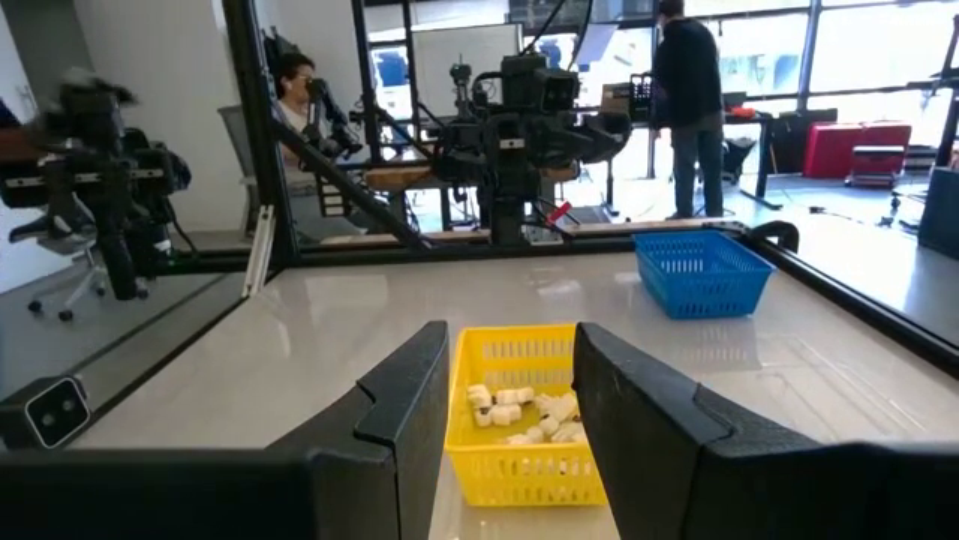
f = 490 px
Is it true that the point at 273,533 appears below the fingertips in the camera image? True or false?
true
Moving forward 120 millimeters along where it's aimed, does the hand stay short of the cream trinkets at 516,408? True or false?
true
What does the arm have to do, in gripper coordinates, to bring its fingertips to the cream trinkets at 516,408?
right: 21 millimeters; down: 183 millimeters; forward: 228 millimeters
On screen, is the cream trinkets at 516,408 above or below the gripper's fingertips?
below
